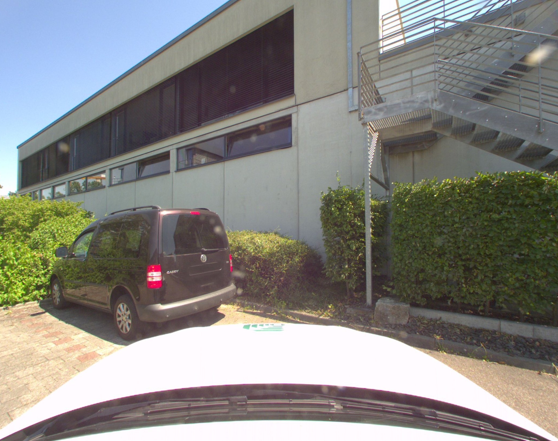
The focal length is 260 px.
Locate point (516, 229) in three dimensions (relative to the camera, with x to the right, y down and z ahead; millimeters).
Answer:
(2880, 106, 3425)

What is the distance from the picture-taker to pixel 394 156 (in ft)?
20.9

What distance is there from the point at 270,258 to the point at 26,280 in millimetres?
5364

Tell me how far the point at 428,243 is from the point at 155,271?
3.88 meters

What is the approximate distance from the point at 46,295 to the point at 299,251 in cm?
597

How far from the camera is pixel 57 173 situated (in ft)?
58.8

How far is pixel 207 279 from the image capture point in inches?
151

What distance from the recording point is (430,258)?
3885mm

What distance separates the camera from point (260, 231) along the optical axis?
6.73 m

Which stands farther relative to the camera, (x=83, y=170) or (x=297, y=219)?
(x=83, y=170)

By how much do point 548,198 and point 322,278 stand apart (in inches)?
140

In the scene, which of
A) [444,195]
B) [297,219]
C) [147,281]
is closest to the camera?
[147,281]

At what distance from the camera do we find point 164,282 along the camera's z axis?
341 centimetres

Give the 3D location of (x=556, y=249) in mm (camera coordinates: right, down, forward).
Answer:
(3197, 342, 3283)

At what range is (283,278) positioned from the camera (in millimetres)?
5089

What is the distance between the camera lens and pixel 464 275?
381 centimetres

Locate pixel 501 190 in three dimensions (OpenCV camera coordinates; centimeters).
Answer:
(277, -37, 350)

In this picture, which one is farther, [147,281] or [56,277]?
[56,277]

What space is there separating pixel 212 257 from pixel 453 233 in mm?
3433

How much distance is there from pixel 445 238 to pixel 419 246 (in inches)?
13.1

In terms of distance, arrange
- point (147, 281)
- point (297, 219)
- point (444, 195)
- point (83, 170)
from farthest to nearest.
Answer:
1. point (83, 170)
2. point (297, 219)
3. point (444, 195)
4. point (147, 281)

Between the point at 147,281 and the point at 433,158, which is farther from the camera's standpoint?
the point at 433,158

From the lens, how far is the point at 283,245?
5364 mm
